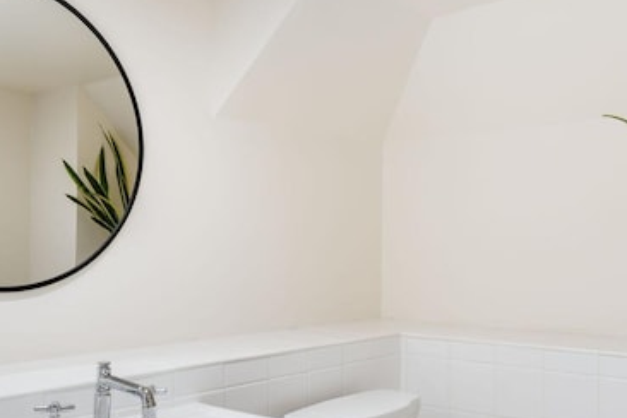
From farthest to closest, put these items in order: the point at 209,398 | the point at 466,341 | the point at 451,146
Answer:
1. the point at 451,146
2. the point at 466,341
3. the point at 209,398

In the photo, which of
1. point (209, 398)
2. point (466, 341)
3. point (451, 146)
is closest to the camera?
point (209, 398)

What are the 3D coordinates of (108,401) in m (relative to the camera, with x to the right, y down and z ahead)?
(-0.45, 0.42, 1.57)

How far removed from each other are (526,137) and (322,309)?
38.8 inches

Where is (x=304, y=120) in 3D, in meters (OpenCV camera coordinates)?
(-0.03, -0.32, 2.65)

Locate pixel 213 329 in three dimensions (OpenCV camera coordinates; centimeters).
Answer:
(-33, 40, 235)

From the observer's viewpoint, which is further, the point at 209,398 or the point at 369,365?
the point at 369,365

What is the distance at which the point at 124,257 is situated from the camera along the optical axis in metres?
2.13

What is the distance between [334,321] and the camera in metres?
2.77

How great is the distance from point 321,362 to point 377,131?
1103 millimetres

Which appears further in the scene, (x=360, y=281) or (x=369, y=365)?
(x=360, y=281)

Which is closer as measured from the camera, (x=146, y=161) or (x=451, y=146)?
(x=146, y=161)

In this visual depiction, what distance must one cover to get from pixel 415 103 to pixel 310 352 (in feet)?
3.67

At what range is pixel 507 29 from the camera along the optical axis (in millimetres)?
2412

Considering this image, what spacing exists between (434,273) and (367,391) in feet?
2.31

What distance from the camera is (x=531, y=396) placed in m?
2.16

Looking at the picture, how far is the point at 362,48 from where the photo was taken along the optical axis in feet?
8.20

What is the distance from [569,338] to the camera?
91.7 inches

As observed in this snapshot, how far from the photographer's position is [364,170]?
9.64 feet

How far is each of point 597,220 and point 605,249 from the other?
102mm

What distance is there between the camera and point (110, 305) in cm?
208

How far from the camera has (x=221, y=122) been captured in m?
2.42

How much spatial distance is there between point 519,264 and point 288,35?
3.79ft
